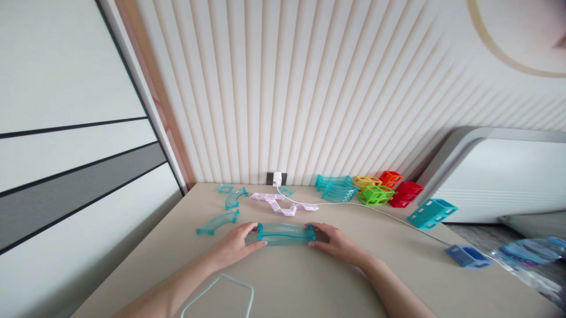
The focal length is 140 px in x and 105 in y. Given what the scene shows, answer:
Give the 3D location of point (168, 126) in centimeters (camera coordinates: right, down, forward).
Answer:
(-37.6, -12.5, 46.8)

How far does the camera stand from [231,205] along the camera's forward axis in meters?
0.480

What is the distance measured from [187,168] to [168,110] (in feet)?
0.999

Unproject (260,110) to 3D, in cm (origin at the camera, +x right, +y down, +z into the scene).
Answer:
(-5.9, -18.5, 43.5)

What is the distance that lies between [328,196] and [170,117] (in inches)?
27.30

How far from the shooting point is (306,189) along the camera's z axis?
0.656 metres

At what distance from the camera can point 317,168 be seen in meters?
0.592

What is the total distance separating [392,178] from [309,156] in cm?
37.5

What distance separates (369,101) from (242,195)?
2.033ft

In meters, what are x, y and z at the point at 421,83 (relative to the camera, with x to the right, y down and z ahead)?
(0.408, -0.269, 0.391)

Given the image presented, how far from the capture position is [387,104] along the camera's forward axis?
0.426m

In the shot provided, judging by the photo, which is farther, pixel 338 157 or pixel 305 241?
pixel 338 157

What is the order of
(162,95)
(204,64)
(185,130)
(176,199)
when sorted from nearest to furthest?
(204,64), (162,95), (185,130), (176,199)

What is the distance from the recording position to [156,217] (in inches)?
17.29

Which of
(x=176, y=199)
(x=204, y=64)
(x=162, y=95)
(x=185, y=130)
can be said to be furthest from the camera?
(x=176, y=199)

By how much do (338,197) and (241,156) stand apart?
0.458 meters

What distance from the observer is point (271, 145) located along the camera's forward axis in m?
0.515

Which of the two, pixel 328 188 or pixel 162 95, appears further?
pixel 328 188

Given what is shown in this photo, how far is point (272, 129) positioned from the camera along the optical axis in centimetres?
47.6

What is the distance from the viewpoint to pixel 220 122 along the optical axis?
45.7cm

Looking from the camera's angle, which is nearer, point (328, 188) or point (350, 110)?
point (350, 110)

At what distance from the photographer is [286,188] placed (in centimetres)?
59.8

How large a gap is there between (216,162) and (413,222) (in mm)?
786
